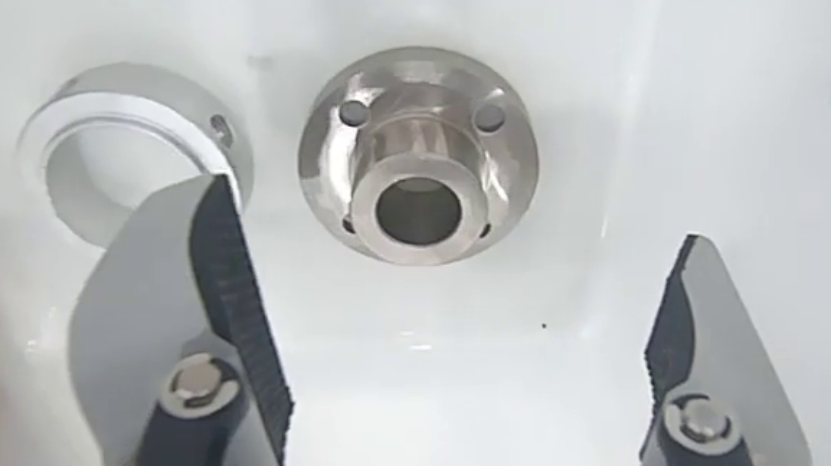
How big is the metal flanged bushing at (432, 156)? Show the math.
Real span ≈ 5.5 cm
Edge pixels: (298, 156), (537, 156)
Apparent span = 537 - 298 = 239 px
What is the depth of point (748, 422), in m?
0.090
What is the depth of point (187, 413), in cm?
8.4
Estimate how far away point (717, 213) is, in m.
0.183
